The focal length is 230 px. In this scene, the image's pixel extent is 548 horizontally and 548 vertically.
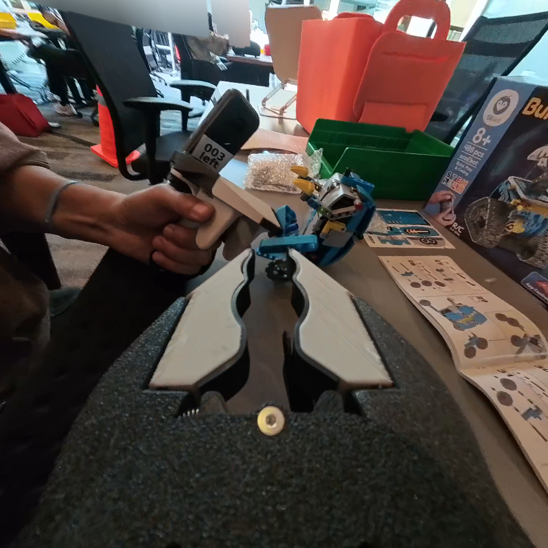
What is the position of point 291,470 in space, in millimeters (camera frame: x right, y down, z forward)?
(3, 38, 44)

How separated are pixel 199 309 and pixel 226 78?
10.332 feet

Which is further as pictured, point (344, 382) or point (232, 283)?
point (232, 283)

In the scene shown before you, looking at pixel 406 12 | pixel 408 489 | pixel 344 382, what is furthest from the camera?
pixel 406 12

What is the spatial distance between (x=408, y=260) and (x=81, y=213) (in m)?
0.449

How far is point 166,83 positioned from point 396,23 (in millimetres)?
4007

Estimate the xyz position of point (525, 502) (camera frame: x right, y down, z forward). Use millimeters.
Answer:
(190, 173, 174)

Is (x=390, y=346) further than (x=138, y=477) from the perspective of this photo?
Yes

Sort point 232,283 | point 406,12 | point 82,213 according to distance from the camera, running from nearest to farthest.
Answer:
point 232,283
point 82,213
point 406,12

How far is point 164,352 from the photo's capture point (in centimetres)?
7.1

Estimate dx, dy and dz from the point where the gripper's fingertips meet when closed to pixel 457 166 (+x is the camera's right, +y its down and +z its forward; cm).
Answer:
(33.5, -18.1, 26.8)

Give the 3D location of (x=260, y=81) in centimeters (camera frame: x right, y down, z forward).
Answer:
(-14.0, -198.2, 237.0)

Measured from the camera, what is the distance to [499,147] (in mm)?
354

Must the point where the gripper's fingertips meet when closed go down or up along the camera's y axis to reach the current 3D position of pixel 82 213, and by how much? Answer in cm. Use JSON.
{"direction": "up", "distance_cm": 5.3}

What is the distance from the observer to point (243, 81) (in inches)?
94.92

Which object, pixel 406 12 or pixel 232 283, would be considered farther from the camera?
pixel 406 12

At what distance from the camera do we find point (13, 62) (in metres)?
2.917

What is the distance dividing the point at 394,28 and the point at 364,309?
699 mm

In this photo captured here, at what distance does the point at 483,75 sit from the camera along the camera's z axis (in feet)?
2.837

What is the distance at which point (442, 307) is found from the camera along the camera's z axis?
0.953ft

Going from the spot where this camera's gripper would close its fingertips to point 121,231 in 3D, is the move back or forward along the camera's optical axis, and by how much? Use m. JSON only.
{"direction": "forward", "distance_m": 0.096}

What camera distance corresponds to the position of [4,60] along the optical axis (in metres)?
2.804

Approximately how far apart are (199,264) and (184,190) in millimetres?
88

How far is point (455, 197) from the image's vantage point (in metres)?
0.433

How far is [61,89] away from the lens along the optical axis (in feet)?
8.452

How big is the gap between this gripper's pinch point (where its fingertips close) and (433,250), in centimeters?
37.4

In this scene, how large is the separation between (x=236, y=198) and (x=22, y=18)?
3.925m
